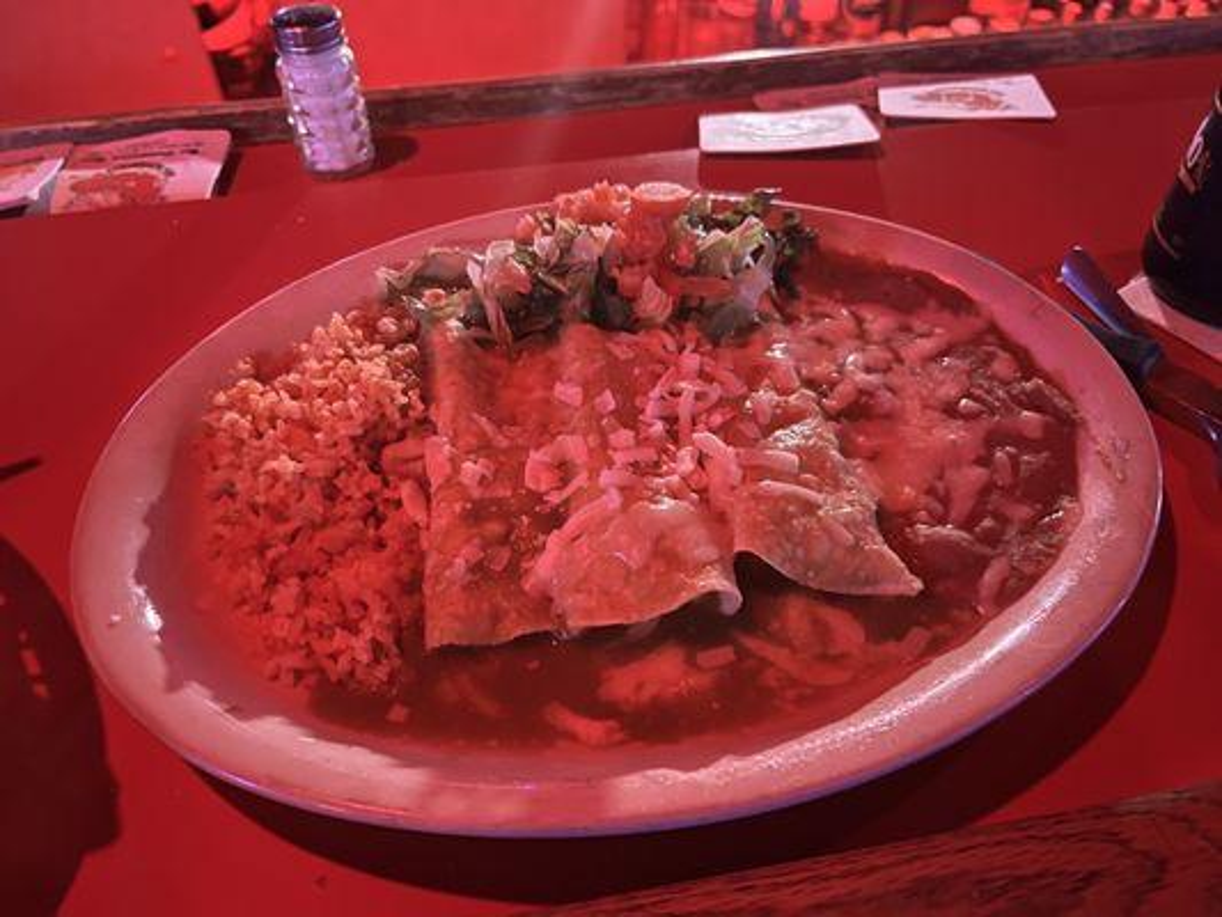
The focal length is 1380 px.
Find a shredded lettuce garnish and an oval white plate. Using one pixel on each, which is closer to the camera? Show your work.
Shredded lettuce garnish: pixel (617, 264), depth ≈ 49.5 cm
Oval white plate: pixel (585, 785), depth ≈ 35.7 cm
Compare the depths: 35.7 < 49.5
Closer to the camera: oval white plate
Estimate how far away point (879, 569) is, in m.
0.416
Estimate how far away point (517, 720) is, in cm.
39.3
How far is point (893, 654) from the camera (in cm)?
40.1
